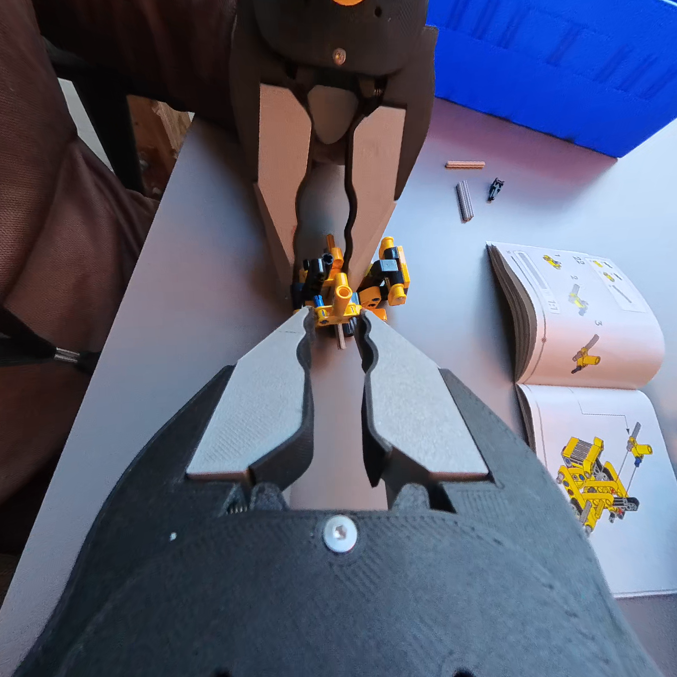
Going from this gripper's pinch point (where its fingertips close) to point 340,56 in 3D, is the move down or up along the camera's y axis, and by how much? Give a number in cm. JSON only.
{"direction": "up", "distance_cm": 11.1}

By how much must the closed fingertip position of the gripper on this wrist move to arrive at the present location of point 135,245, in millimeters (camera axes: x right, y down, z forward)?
(-184, -70, 105)

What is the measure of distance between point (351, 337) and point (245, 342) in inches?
2.65

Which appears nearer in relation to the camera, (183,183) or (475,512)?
(475,512)

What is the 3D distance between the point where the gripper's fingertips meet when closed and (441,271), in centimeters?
11.1

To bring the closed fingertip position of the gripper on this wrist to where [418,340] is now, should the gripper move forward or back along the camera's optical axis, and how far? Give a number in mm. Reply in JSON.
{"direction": "forward", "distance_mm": 43}

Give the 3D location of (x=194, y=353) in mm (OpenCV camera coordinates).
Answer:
(-85, 9, 168)

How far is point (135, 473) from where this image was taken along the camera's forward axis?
63 millimetres

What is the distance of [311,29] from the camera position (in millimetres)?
121

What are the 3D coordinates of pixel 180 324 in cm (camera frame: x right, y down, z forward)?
(-9.6, -0.9, 17.2)

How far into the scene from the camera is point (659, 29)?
0.214 m

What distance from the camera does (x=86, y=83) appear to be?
312 mm

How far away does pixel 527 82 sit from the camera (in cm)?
26.3

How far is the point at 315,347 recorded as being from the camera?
0.182 m

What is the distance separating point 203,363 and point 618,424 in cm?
27.3

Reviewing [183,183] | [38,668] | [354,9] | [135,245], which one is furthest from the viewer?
[135,245]

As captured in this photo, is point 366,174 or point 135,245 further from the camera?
point 135,245

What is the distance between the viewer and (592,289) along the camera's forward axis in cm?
20.5

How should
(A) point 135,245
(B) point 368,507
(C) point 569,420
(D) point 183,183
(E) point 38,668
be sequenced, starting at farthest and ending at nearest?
(A) point 135,245, (D) point 183,183, (C) point 569,420, (B) point 368,507, (E) point 38,668

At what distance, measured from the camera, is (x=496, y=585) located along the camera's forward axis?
0.044m

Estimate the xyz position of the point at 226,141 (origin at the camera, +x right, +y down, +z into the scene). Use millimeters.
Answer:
(-89, -158, 227)

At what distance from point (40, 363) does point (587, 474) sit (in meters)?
0.356

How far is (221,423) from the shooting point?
75 millimetres

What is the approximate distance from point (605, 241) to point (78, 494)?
424 mm

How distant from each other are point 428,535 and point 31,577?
182 millimetres

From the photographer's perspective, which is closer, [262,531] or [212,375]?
[262,531]

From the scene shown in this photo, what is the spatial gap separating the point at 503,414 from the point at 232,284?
0.198 metres
